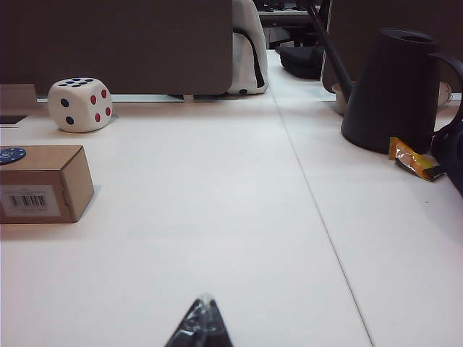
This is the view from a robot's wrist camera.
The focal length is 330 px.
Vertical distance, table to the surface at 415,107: 0.076 meters
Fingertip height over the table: 0.150 meters
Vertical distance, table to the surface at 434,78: 0.115 meters
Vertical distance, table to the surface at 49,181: 0.052 meters
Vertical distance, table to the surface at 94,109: 0.040 meters
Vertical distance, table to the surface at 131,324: 0.000 meters
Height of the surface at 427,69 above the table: 0.129 meters
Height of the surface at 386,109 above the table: 0.069 meters
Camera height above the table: 0.229 meters
